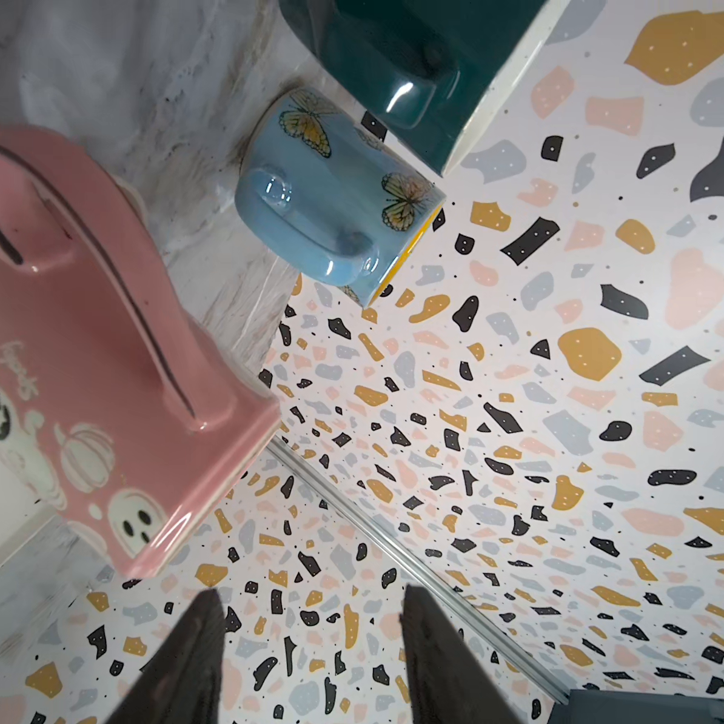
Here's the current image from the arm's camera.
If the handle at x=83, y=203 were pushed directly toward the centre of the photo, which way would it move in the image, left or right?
right
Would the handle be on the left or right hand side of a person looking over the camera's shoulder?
left
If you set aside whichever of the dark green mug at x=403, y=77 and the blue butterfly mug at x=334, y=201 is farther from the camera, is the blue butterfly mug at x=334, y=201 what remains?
no
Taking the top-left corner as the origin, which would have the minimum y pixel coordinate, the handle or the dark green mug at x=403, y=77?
the dark green mug
